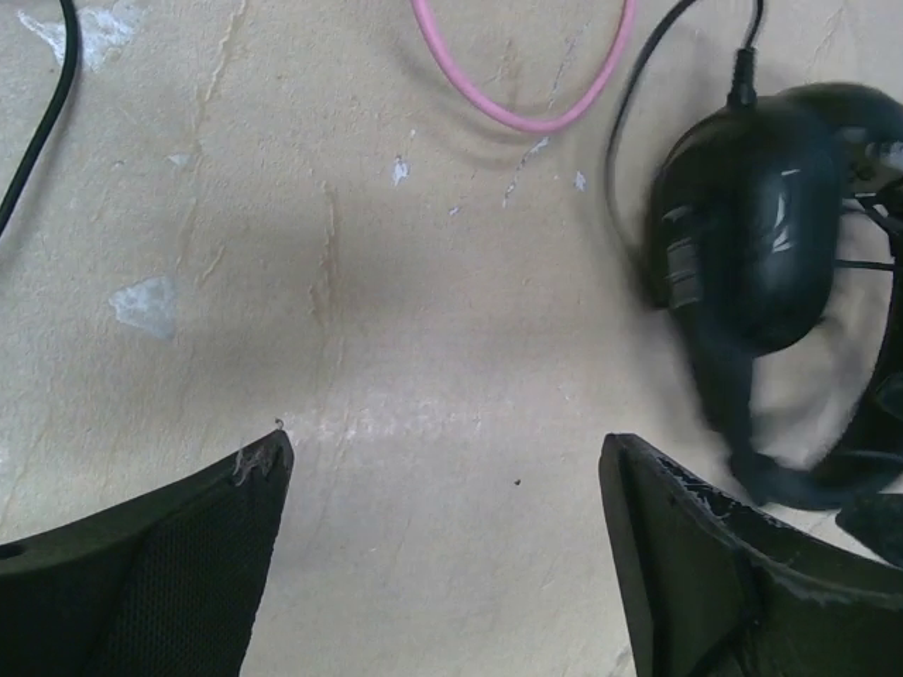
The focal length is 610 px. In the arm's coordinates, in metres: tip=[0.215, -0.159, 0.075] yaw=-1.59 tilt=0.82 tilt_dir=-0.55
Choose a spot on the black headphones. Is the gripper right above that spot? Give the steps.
Black headphones: at (816, 148)
Where the gripper would land: (372, 392)
Error right in the picture: about 0.124 m
Error up in the picture: about 0.080 m
Picture right, in the arm's axes = (cos(yaw), sin(yaw)) = (cos(-1.59), sin(-1.59)) = (-0.019, -1.000)
Picture up, in the arm's axes = (-sin(yaw), cos(yaw)) = (1.000, -0.019)
Move = error right * picture right + error up * picture up = 0.124 * (-0.019, -1.000) + 0.080 * (1.000, -0.019) = (0.078, -0.126) m
Target = tip + move = (0.215, -0.159) + (0.078, -0.126) = (0.293, -0.285) m
Length of the move = sqrt(0.078^2 + (-0.126)^2) = 0.148 m
Lined up (within 0.02 m)? 0.148 >= 0.02, so no
